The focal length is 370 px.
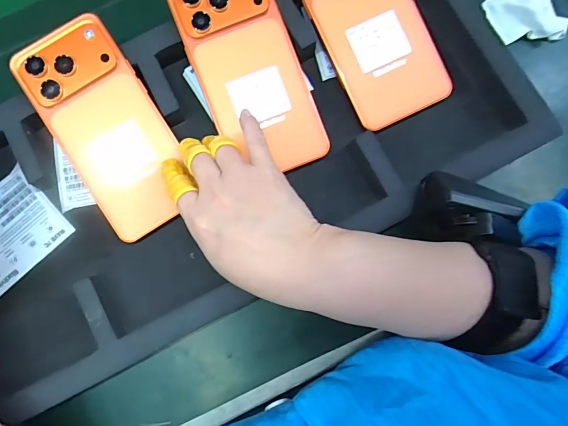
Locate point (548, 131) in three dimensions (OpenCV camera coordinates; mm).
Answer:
(183, -58, 286)

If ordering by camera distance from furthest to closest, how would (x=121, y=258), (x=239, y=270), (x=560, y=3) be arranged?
(x=560, y=3)
(x=121, y=258)
(x=239, y=270)

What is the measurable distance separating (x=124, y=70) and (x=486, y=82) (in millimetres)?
271

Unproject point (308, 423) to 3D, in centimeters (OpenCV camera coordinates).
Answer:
(1.3, 12.7, 22.6)

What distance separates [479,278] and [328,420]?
0.12m

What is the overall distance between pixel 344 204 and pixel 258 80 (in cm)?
11.4

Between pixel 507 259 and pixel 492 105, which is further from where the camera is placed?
pixel 492 105

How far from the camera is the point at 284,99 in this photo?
0.924 feet

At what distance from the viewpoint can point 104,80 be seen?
0.26m

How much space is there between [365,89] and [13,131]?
27.1cm

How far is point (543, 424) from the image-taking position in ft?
0.50

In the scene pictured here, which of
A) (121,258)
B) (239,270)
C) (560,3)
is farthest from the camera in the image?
(560,3)

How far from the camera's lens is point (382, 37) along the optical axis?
0.29m

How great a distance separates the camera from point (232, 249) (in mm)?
213

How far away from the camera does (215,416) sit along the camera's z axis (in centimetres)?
27.4

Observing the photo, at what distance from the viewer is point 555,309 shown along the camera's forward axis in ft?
0.63

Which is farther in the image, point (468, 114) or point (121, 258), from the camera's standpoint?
point (468, 114)

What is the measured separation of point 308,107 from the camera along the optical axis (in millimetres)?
286

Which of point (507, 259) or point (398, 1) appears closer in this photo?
point (507, 259)

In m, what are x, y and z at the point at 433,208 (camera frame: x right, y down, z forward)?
(0.096, -0.003, 0.259)

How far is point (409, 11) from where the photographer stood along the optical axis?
294 mm

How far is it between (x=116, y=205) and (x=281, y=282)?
5.55 inches

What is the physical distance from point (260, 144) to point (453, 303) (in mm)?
141
